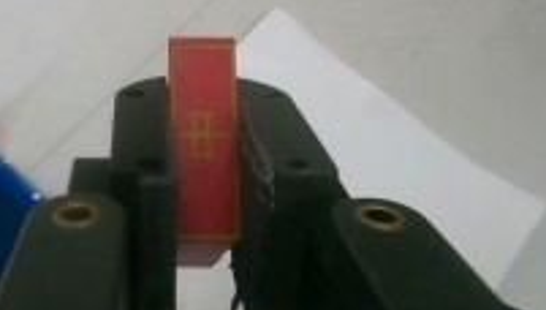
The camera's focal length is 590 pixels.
- Please give distance of pixel <368, 63> from the small red card at <205, 137>. Measure in meters. Format: JSON
- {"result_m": 0.199}
- how far away is the small red card at <205, 137> from the camera in this shot
Measure in meters. Format: JSON
- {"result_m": 0.104}
- How far away from the viewer does pixel <264, 169> sit? Measure in meters. Format: JSON
- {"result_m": 0.091}
- Estimate depth: pixel <368, 63>. Measure in meters. Format: JSON
- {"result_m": 0.291}
